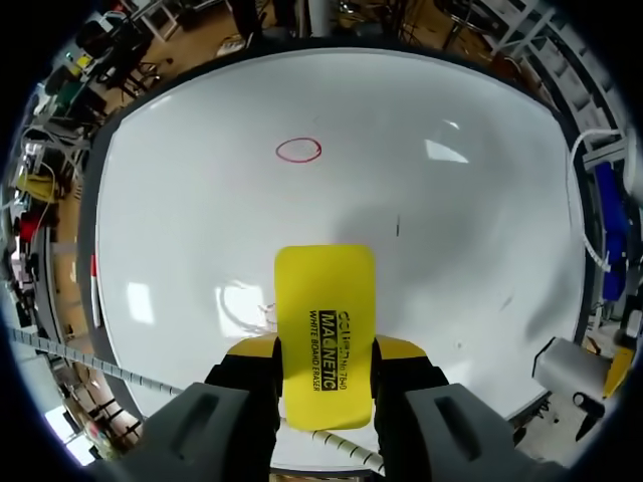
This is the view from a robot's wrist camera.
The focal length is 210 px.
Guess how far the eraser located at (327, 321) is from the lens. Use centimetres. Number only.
9.0
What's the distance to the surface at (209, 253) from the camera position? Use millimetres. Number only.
183
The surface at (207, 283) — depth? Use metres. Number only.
0.183
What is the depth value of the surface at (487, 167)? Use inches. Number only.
6.8
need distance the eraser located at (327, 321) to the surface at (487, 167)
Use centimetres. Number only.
23.2
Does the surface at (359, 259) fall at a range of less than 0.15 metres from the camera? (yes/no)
yes
